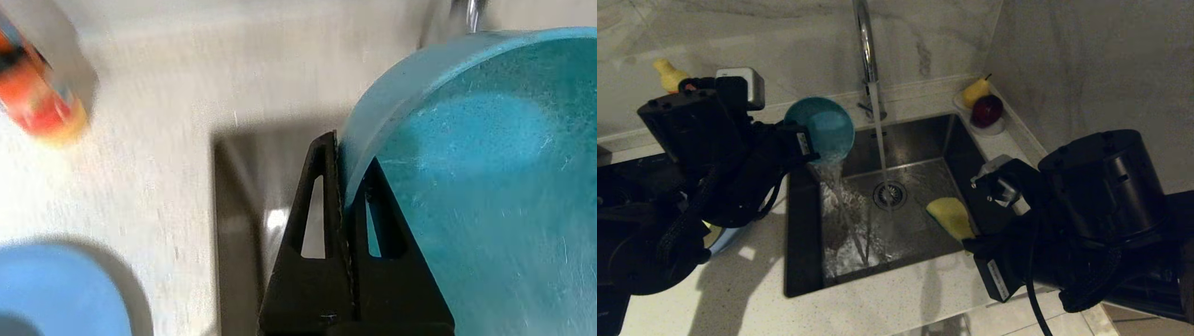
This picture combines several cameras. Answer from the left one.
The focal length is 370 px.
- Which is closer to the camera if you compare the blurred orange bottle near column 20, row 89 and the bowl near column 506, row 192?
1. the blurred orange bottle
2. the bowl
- 2.
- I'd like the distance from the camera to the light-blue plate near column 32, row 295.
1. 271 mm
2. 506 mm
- 1.
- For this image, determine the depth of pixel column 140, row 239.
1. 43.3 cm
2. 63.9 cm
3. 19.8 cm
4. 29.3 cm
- 4.
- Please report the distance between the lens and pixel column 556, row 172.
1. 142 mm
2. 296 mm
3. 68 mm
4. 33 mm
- 1.
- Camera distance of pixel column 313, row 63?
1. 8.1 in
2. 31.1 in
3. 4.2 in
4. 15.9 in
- 4.
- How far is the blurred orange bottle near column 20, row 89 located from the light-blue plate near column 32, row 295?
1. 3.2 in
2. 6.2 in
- 2.
